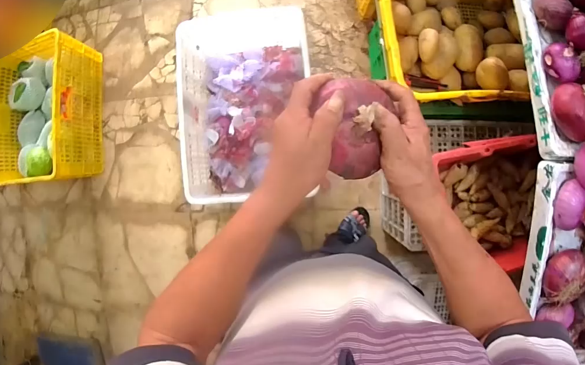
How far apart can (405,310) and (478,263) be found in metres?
0.11

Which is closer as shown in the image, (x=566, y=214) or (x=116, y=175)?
(x=566, y=214)

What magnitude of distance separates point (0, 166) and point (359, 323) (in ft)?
4.90

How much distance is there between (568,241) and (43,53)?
1.91 meters

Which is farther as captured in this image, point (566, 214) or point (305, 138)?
point (566, 214)

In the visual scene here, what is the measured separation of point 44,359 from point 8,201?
90.3 centimetres

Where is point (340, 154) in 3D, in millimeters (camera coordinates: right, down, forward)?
(54, -31, 399)

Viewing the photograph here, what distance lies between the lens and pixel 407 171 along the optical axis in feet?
1.19

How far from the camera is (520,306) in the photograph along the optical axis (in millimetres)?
361

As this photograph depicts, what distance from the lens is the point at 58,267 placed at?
1464 millimetres

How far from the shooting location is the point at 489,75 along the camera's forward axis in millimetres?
829

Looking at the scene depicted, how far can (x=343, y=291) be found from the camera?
1.129 feet

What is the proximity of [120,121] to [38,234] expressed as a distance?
0.75 metres

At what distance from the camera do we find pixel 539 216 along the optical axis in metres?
0.54

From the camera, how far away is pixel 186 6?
4.464 feet

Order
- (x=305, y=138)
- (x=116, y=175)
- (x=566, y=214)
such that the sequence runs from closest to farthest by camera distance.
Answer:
(x=305, y=138) < (x=566, y=214) < (x=116, y=175)

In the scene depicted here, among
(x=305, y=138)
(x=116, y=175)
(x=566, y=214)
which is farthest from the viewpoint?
(x=116, y=175)

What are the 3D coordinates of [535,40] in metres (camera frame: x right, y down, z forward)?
(0.464, -0.272, 0.524)

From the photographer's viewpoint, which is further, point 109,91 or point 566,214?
point 109,91

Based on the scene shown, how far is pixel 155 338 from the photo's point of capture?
0.34m

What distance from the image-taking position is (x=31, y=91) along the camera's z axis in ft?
3.88

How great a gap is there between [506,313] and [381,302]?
0.579ft

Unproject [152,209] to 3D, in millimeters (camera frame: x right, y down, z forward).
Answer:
(-576, 109, 1396)
